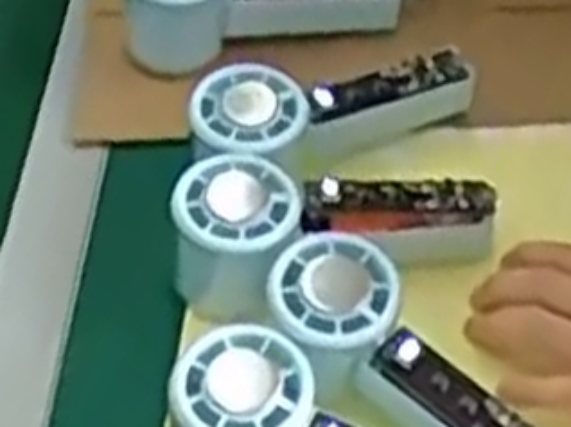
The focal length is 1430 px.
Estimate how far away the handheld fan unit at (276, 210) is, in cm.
67.7
